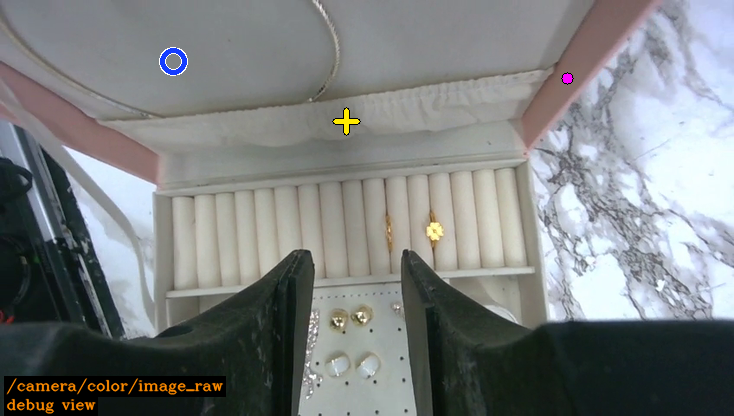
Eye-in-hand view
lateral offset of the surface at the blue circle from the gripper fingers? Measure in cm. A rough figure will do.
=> Left: 7 cm
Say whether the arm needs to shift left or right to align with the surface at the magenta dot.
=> Right
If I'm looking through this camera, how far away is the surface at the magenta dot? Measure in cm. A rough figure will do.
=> 16 cm
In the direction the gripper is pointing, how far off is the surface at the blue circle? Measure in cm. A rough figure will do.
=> 6 cm
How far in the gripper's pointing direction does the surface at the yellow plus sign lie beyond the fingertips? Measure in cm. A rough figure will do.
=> 7 cm
